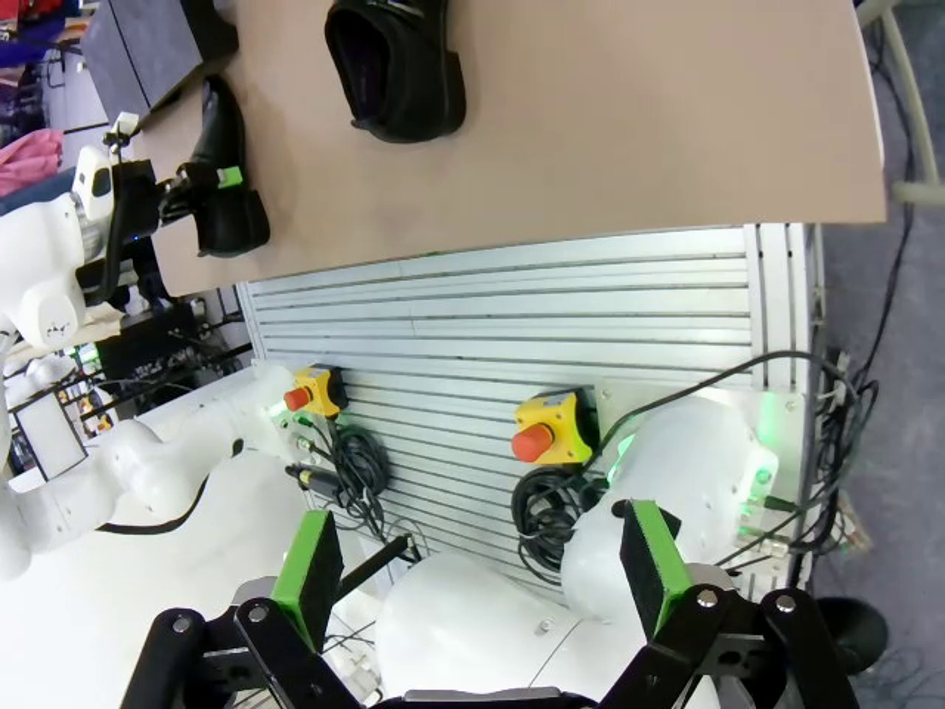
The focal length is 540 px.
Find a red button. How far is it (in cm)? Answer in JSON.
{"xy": [529, 443], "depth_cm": 59.7}
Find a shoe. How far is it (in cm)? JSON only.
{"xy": [402, 77], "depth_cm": 37.9}
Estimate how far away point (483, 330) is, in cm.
70.9
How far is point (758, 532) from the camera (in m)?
0.493
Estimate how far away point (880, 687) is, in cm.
117.0
